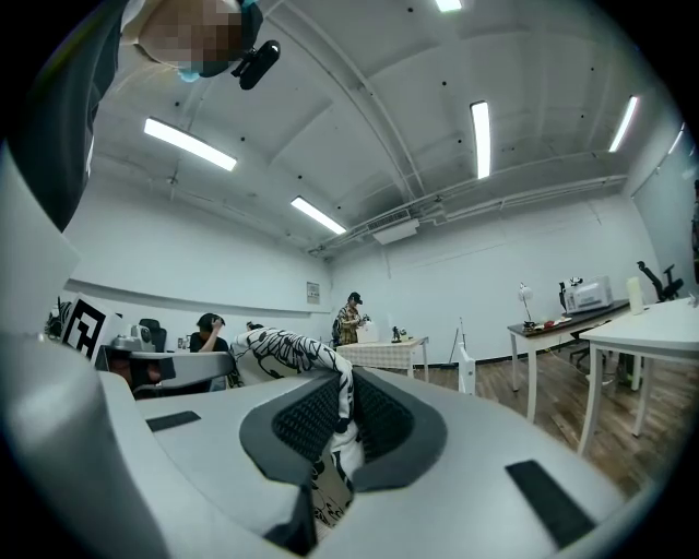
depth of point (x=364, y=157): 2.26 metres
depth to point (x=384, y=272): 3.87 metres
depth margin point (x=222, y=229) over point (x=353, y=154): 0.35 metres
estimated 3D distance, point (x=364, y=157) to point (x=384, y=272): 2.47 metres
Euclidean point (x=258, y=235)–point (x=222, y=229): 0.76 metres
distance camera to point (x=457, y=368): 2.50 metres
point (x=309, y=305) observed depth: 3.96 metres
